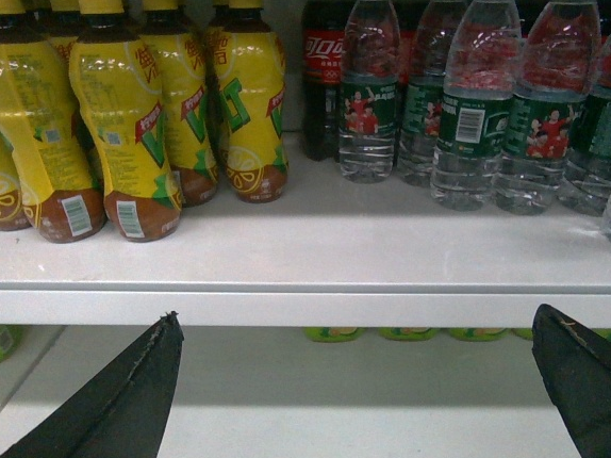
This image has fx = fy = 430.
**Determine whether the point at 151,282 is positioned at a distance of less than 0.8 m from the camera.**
yes

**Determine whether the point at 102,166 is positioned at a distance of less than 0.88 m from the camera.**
yes

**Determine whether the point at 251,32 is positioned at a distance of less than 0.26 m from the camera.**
no

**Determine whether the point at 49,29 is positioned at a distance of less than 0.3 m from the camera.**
no

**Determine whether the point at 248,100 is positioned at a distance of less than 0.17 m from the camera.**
no

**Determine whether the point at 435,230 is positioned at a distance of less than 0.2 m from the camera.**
no

